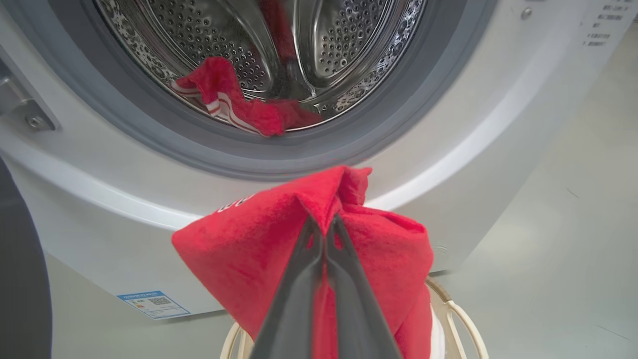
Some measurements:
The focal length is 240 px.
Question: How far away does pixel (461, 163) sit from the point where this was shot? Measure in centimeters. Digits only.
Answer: 26.6

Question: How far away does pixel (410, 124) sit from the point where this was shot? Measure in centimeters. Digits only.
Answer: 24.1

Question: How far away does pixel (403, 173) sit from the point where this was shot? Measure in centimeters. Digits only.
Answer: 28.7

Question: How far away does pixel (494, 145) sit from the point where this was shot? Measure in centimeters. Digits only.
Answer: 24.8

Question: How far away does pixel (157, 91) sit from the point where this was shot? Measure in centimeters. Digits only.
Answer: 21.5

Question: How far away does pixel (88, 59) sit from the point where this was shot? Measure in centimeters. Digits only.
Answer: 17.8

